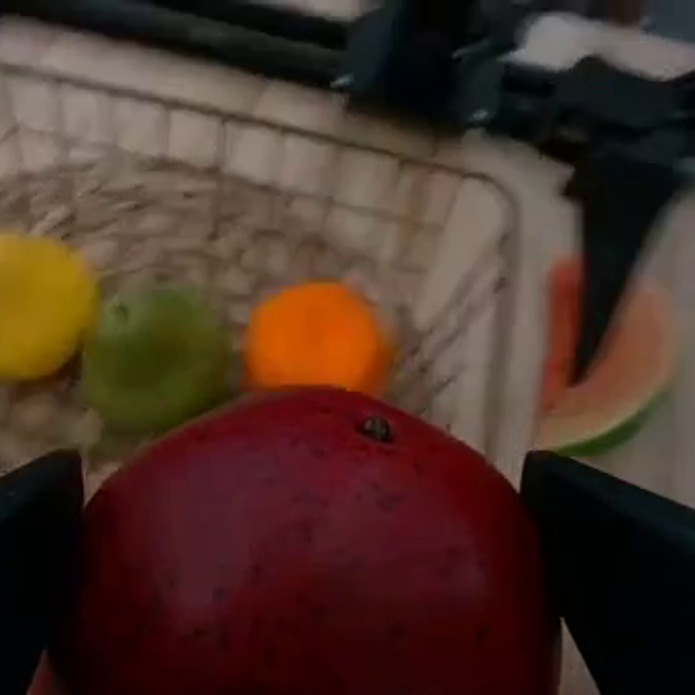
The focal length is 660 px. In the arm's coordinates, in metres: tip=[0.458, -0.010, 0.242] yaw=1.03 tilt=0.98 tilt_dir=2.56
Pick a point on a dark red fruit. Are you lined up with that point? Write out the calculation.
Dark red fruit: pixel (308, 551)
Going straight down, the gripper lands at: (313, 487)
Error right in the picture ≈ -0.004 m
Error up in the picture ≈ -0.020 m
Picture right, in the arm's axes = (cos(yaw), sin(yaw)) = (cos(1.03), sin(1.03)) = (0.515, 0.857)
Picture up, in the arm's axes = (-sin(yaw), cos(yaw)) = (-0.857, 0.515)
Move = error right · picture right + error up · picture up = -0.004 · (0.515, 0.857) + (-0.020) · (-0.857, 0.515) = (0.015, -0.014) m
Goal = tip + move = (0.458, -0.010) + (0.015, -0.014) = (0.473, -0.024) m
Distance to move = √(0.015² + (-0.014)²) = 0.021 m
Lined up (within 0.02 m)? 0.021 ≥ 0.02, so no
